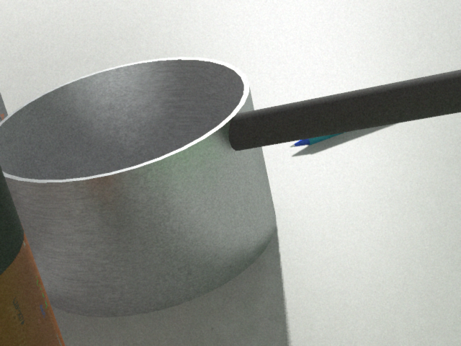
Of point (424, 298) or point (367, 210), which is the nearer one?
point (424, 298)

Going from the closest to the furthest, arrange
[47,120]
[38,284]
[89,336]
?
[38,284] → [89,336] → [47,120]

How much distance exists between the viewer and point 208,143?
623 millimetres

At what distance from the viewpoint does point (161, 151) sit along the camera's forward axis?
781mm

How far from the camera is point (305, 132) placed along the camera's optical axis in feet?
2.001

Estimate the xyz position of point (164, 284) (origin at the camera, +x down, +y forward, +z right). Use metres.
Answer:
(0.065, 0.642, -0.039)

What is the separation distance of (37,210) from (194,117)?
16.6 centimetres

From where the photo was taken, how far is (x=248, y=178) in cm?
65.9

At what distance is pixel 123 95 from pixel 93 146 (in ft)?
0.139

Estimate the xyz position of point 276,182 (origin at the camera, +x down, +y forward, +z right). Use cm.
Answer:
(0.6, 76.0, 3.2)

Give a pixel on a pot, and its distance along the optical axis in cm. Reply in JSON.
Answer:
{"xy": [175, 197], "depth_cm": 62.1}

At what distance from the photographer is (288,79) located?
3.008ft

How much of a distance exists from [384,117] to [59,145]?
0.265 metres

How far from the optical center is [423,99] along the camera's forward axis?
566mm

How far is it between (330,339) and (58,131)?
26.6 cm

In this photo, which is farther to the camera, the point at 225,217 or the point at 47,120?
the point at 47,120

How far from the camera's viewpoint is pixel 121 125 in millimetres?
772

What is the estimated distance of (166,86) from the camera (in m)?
0.757
